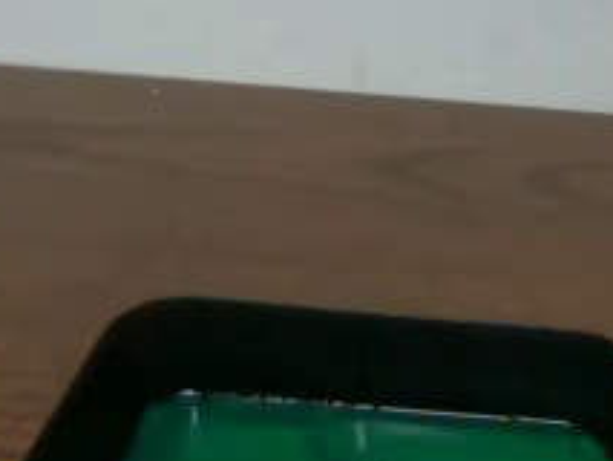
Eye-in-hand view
More than 30 cm between the camera and the surface at (4, 67)? Yes or no?

Yes.

How far does the surface at (387, 136) lie from the point of view of this shot, in centimeters? Roughly is fine.

About 55 cm.

How far back from the lens is the surface at (464, 165), in centimeters? Roughly is fine.

About 52 cm.

Let me know the depth of the surface at (349, 396). (Unit: centimeters) Roughly is fine.

About 35 cm.

Compute the depth of the surface at (436, 125) in camera coordinates. (Unit: centimeters) Roughly is fine.

About 56 cm.

Measure the surface at (551, 361) to the surface at (4, 67), straight line. (Unit: centimeters) Roughly is fine.

About 44 cm.

the depth at the surface at (551, 361), in centimeters? Roughly is fine.

About 32 cm.

Distance of the surface at (110, 82) from the lens, in centimeters? Roughly is fine.

About 61 cm.

